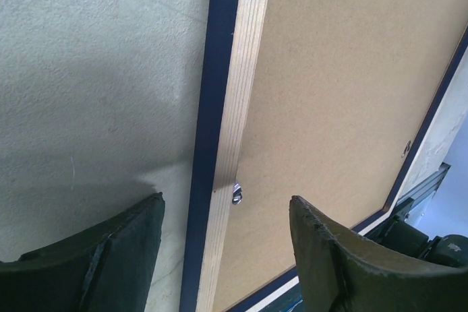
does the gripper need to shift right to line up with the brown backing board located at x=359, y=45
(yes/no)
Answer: Yes.
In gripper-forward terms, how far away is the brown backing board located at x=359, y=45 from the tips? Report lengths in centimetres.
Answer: 10.8
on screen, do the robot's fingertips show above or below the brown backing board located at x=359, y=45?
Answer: Below.
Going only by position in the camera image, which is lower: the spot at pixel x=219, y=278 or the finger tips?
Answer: The spot at pixel x=219, y=278.
